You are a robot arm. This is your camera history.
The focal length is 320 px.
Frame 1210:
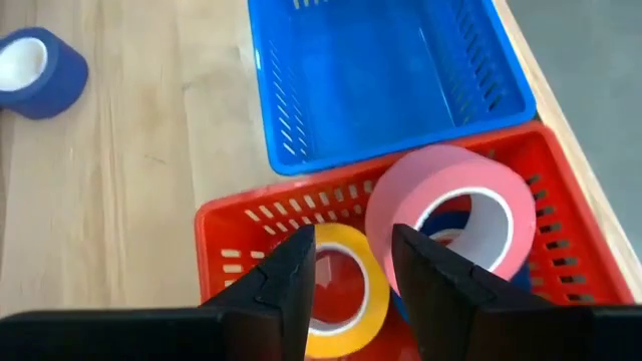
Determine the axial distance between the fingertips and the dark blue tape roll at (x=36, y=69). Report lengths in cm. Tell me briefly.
Approx. 14.3 centimetres.
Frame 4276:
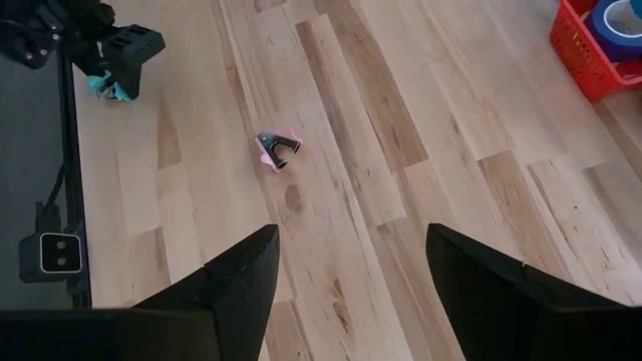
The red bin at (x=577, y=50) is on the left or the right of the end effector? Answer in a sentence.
For the red bin at (x=577, y=50), it's right.
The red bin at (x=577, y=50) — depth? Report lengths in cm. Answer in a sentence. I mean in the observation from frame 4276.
The red bin at (x=577, y=50) sits about 32.3 centimetres away.
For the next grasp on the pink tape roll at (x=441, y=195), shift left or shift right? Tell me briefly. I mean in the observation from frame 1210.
right
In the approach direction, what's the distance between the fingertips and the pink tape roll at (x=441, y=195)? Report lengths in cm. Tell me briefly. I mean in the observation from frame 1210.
Around 2.2 centimetres to go.
